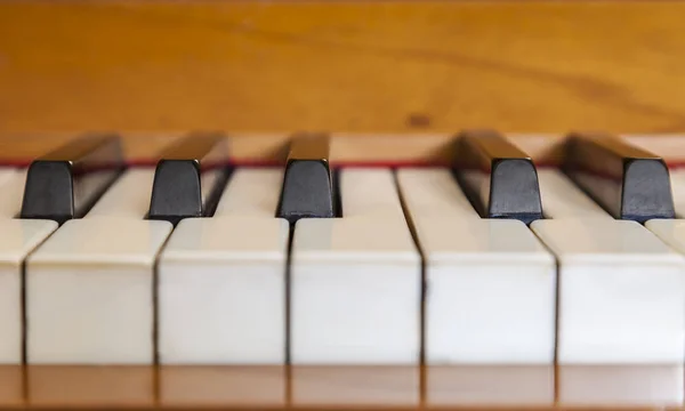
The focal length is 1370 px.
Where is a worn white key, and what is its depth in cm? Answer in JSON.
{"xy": [356, 279], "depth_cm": 25.4}
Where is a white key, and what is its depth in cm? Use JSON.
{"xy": [480, 279], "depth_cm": 25.4}
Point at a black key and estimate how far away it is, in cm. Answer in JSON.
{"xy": [620, 177], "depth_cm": 29.2}
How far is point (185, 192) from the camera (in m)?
0.286
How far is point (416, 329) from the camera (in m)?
0.257
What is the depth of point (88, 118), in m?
0.348
